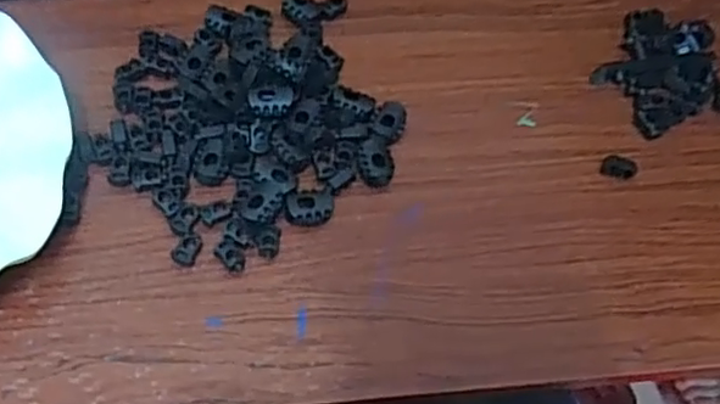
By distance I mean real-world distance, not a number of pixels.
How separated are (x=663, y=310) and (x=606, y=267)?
3.1 centimetres

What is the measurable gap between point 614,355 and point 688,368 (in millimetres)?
33

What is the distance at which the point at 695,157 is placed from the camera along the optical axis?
40.5cm

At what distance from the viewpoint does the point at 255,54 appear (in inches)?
14.31

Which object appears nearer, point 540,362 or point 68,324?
point 68,324

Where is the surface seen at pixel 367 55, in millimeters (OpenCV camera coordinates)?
(1, -76, 402)

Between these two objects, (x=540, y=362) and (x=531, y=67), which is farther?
(x=531, y=67)

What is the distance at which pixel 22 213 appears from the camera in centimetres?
30.3

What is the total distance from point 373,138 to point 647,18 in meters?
0.176

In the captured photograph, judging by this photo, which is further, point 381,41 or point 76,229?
point 381,41

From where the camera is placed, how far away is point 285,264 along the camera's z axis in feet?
1.090

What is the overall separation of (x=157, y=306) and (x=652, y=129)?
0.867 ft

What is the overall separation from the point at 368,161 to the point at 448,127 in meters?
0.055

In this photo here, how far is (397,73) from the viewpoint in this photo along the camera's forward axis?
401 millimetres

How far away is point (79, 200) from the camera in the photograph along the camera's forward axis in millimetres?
323

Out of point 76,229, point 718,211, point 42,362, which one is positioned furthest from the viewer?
point 718,211

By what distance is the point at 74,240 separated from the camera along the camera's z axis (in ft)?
1.046

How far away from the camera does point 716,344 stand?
1.157 ft

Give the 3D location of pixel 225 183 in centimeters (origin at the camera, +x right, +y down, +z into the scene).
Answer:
(-6.5, -0.9, 34.5)

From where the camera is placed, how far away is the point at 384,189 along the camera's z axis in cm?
36.5

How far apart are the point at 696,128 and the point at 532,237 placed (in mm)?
112

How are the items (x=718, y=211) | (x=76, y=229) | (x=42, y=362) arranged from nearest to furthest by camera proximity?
(x=42, y=362)
(x=76, y=229)
(x=718, y=211)

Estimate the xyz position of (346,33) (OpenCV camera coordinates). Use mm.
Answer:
(-10, -88, 404)
